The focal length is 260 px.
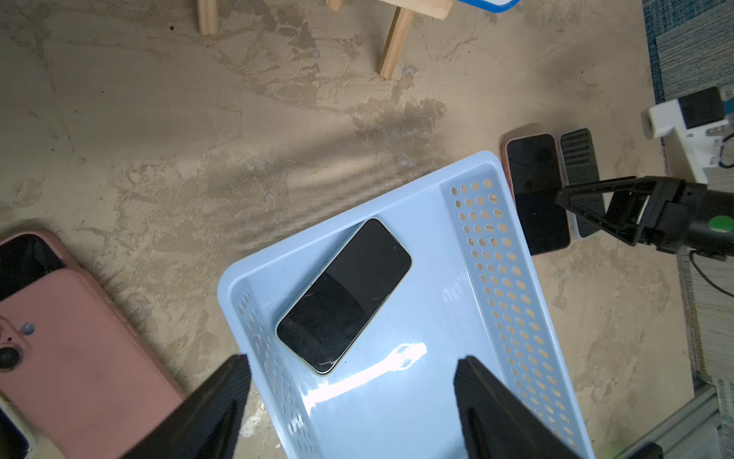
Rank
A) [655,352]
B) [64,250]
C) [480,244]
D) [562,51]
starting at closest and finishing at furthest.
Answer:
[64,250]
[480,244]
[562,51]
[655,352]

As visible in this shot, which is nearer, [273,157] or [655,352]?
[273,157]

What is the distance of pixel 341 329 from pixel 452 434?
18.9cm

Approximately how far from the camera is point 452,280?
305 mm

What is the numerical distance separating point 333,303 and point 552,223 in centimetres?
32.2

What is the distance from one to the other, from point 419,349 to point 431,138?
22.9 cm

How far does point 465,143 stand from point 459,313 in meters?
0.194

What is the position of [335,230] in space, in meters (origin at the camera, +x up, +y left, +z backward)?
(-0.005, 0.015, -0.180)

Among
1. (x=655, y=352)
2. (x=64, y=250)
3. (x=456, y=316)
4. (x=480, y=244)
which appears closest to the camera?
(x=64, y=250)

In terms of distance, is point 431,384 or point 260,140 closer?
point 260,140

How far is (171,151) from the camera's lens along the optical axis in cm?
22.1

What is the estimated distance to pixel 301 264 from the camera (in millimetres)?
251

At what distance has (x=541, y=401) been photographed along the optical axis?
0.926 feet

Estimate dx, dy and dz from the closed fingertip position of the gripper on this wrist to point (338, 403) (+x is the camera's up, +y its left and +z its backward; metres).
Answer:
(-0.119, 0.018, -0.162)

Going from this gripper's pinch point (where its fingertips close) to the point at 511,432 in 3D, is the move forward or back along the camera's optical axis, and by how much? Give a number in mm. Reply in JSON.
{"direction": "back", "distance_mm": 31}

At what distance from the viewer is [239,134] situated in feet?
0.783

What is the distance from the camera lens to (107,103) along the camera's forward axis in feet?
0.678

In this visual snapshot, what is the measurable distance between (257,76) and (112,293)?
0.215 meters

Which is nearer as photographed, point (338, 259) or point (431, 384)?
point (338, 259)

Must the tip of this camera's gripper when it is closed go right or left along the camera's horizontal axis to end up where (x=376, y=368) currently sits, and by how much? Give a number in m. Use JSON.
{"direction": "right", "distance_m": 0.022}

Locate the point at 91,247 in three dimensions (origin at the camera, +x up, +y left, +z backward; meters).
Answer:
(-0.018, 0.209, -0.202)

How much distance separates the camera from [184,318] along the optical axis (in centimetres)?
22.2

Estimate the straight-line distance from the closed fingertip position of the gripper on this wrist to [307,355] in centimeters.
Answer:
16.7

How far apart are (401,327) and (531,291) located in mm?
132

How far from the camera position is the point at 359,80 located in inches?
10.95

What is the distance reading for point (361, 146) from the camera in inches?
10.89

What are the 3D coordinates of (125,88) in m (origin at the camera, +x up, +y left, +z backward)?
(0.104, 0.189, -0.211)
